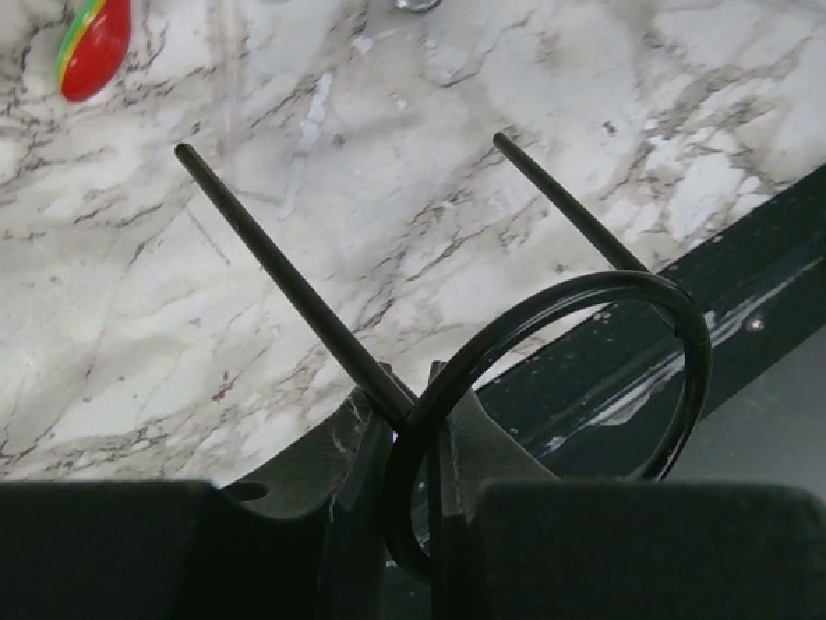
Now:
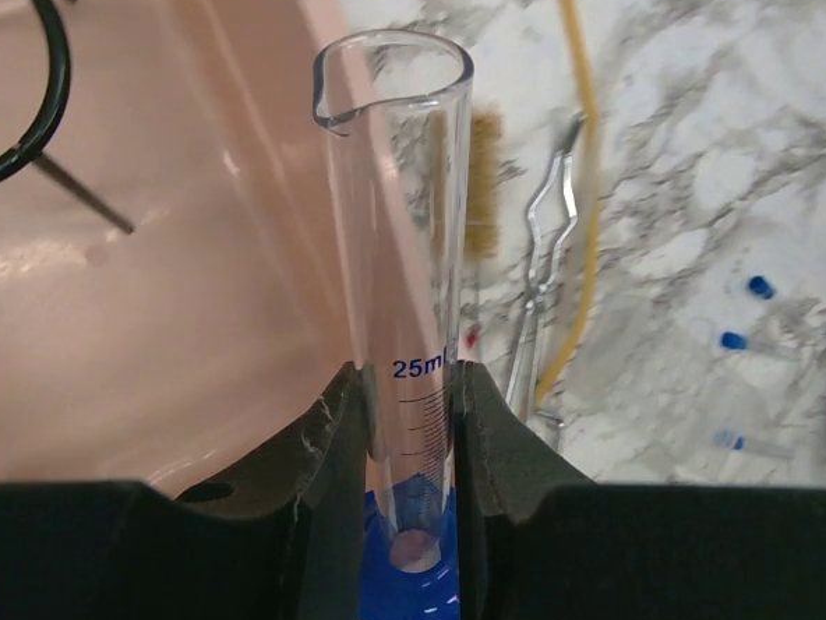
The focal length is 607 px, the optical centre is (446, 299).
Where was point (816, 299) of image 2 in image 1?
out of view
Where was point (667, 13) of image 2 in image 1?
out of view
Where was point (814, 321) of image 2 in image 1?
out of view
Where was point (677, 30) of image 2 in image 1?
out of view
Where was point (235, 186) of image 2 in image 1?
out of view
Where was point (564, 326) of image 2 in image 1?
out of view
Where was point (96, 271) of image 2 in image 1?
out of view
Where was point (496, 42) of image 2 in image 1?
out of view
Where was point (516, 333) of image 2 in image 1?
out of view
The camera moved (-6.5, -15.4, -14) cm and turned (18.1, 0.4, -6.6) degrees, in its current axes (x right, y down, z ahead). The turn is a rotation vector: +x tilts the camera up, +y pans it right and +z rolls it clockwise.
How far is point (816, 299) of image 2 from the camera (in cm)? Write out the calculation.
In image 1: out of view, so can't triangulate
Estimated depth ≈ 50.6 cm
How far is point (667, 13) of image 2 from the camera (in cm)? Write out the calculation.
In image 1: out of view, so can't triangulate
Estimated depth ≈ 41.4 cm
